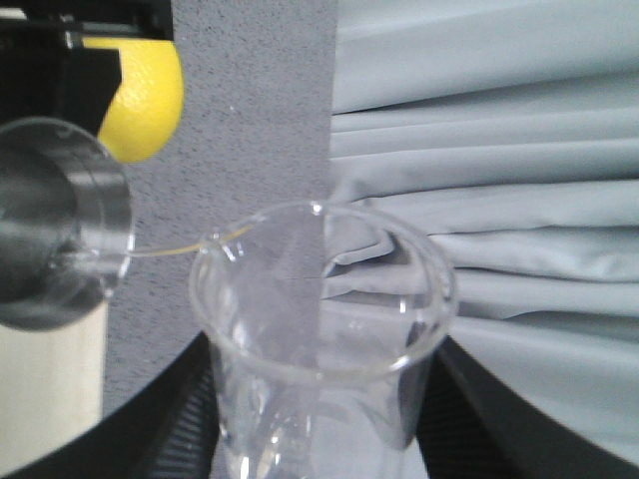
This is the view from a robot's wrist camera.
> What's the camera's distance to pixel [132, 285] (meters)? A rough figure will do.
Depth: 0.34 m.
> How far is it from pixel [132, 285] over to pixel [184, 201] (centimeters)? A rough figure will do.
My estimate is 8 cm.
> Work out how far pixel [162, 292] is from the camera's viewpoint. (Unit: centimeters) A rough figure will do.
Estimated at 37 cm.
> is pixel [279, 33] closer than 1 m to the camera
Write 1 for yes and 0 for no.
1
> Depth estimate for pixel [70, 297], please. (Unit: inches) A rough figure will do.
It's about 5 in away.
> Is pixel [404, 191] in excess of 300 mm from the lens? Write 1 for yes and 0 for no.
1
